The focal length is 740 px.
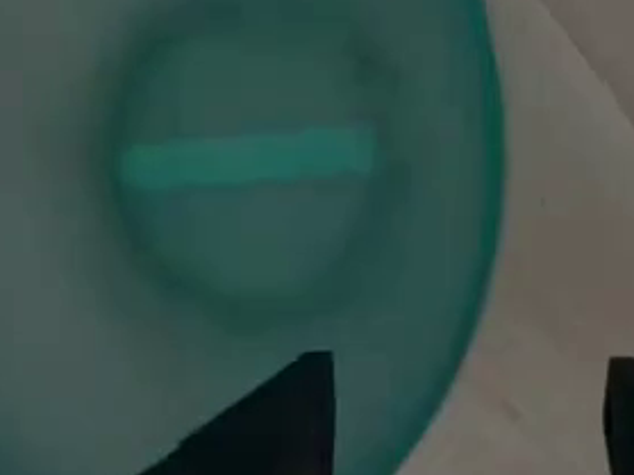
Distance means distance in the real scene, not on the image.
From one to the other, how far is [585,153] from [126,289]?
0.425 ft

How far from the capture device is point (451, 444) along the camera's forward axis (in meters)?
0.185

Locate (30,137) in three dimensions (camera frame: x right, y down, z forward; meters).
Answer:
(-0.079, -0.028, 0.217)

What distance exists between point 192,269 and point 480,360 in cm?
8.4

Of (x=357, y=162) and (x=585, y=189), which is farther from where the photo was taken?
(x=357, y=162)

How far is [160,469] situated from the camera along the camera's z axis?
0.072 meters

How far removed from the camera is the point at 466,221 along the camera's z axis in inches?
6.91

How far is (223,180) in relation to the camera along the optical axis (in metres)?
0.204

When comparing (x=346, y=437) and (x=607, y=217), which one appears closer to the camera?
(x=607, y=217)

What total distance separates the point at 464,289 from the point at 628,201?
0.043 metres

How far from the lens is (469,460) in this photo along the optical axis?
0.183 meters

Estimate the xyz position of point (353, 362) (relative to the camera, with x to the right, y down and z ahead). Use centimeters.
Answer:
(1.0, 3.2, 18.9)

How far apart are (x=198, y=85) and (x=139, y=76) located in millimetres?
19

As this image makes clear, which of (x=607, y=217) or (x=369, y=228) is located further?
(x=369, y=228)

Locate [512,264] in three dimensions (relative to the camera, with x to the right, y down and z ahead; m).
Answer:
(0.047, 0.007, 0.174)

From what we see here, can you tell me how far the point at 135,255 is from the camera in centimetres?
21.6

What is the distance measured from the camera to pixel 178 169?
0.210 metres

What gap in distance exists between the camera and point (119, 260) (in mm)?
216

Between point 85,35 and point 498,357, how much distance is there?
14.2 centimetres

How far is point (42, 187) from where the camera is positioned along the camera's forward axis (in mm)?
217

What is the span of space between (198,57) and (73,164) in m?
0.048
